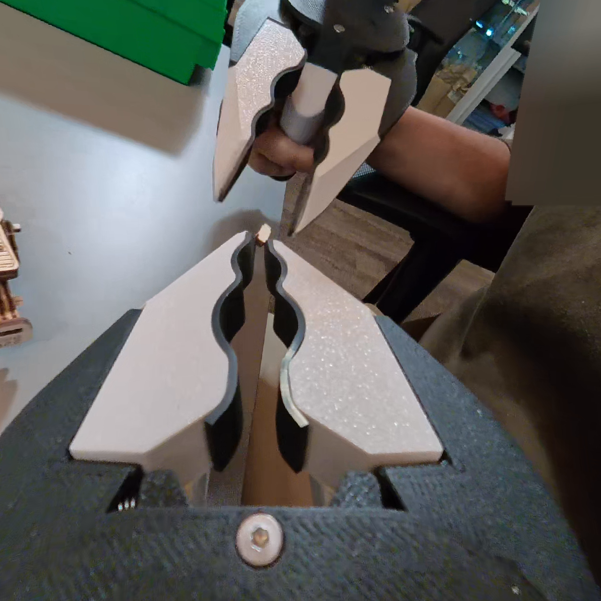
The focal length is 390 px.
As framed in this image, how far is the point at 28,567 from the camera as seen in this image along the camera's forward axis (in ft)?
0.154

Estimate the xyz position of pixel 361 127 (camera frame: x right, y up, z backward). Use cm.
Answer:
(2.6, 8.0, -17.3)

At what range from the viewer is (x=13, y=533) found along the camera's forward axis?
0.053m

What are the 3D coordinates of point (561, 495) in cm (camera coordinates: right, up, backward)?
(11.8, -8.8, -19.6)

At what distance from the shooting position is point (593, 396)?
0.195m

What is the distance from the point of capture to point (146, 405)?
71 millimetres

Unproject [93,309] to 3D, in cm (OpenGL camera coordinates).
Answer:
(-10.1, -0.3, -17.9)

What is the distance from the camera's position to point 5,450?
6.2 centimetres

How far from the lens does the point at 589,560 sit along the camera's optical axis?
0.585 ft

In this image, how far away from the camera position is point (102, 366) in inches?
3.06

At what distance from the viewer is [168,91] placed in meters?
0.342

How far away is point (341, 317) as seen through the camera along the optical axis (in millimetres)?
96

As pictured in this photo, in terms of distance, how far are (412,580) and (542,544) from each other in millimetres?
22
